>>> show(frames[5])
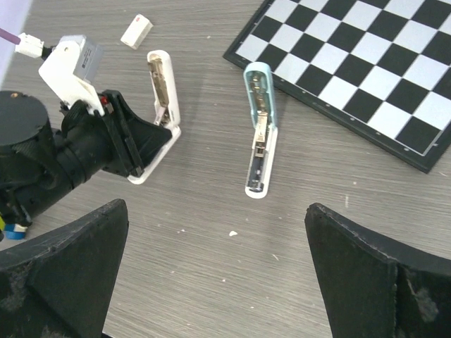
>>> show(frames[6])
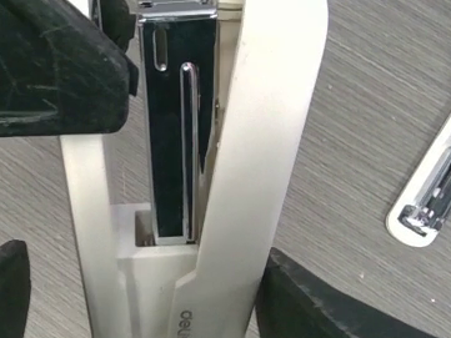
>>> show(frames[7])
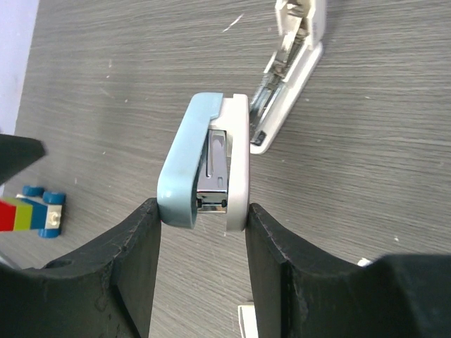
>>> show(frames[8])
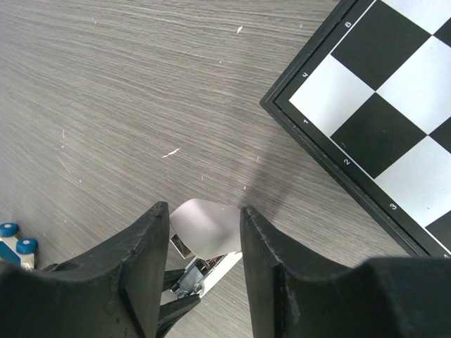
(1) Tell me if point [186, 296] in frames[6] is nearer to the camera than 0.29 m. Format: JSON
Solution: {"answer": true}
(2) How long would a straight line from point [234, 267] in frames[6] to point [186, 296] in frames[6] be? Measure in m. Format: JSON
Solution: {"answer_m": 0.013}
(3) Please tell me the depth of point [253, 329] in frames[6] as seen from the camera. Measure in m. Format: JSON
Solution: {"answer_m": 0.338}
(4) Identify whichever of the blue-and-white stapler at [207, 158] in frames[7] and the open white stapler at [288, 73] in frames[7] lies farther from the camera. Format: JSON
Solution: {"answer": "open white stapler"}
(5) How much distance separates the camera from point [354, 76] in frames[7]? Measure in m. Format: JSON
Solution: {"answer_m": 0.234}
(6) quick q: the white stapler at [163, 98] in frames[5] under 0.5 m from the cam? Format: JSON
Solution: {"answer": true}
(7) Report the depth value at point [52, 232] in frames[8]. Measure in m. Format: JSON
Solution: {"answer_m": 0.427}
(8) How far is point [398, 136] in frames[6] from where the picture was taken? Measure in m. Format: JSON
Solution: {"answer_m": 0.361}
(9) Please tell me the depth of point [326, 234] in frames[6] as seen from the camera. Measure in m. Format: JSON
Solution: {"answer_m": 0.350}
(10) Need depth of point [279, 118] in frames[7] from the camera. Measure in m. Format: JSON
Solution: {"answer_m": 0.252}
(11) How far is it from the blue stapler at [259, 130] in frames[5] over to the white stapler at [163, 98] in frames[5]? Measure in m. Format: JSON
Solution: {"answer_m": 0.138}
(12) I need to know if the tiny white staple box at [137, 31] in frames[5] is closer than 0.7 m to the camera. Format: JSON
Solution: {"answer": true}
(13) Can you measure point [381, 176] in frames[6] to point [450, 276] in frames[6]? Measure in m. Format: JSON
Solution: {"answer_m": 0.074}
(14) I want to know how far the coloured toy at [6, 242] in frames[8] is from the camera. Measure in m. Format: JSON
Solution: {"answer_m": 0.458}
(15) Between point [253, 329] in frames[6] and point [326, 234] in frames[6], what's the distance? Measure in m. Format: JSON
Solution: {"answer_m": 0.076}
